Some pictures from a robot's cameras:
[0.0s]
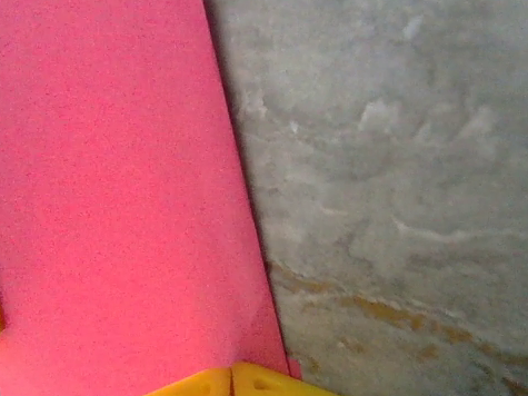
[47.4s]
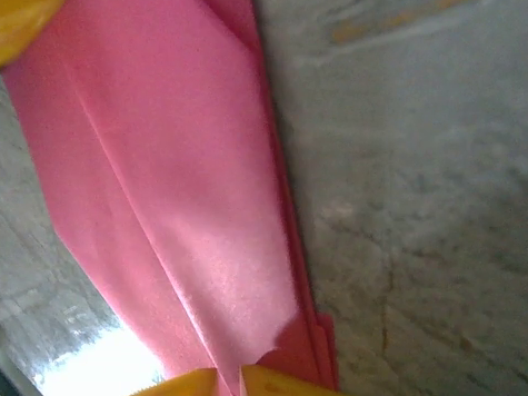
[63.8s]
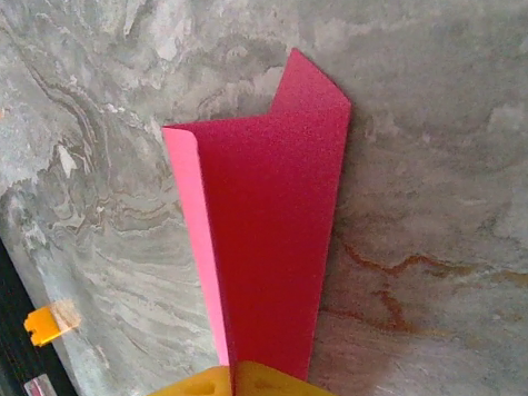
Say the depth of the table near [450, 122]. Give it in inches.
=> 3 inches.
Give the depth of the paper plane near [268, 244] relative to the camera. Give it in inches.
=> 4 inches.
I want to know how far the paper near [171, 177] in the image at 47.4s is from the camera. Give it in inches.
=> 3 inches.
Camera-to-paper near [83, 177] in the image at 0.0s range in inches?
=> 4 inches.
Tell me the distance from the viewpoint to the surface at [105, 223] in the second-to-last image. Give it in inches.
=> 4 inches.
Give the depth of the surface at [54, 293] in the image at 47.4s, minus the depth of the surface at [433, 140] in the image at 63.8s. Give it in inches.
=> 3 inches.
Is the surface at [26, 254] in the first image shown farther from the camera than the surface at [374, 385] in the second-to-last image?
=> Yes.
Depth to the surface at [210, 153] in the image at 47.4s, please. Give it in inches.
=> 3 inches.
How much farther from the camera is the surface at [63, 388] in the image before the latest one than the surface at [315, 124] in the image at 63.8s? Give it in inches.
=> 5 inches.
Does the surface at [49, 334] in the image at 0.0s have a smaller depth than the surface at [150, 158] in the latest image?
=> Yes.
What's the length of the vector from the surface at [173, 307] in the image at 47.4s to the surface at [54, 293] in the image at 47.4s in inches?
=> 3 inches.
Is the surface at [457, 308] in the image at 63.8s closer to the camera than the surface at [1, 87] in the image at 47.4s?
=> Yes.
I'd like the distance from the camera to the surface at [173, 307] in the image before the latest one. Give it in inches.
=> 4 inches.
